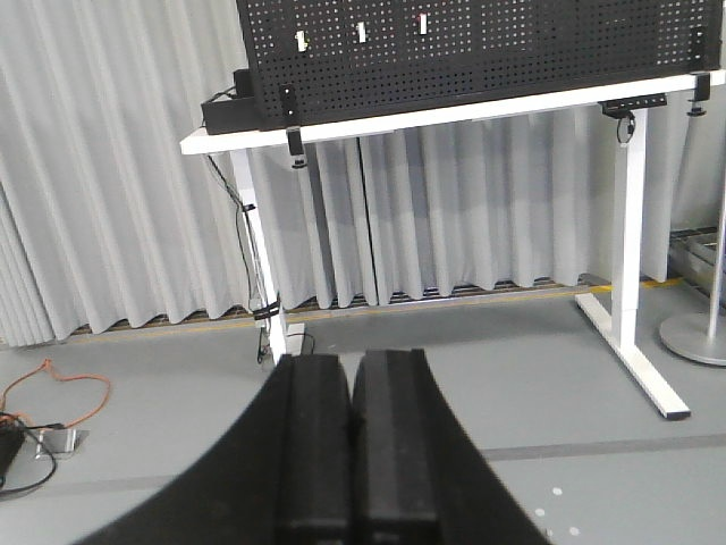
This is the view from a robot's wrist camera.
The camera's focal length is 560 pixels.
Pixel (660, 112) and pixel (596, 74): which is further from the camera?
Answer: pixel (660, 112)
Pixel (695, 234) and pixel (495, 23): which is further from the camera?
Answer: pixel (695, 234)
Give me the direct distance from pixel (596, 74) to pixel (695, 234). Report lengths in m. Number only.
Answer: 1.21
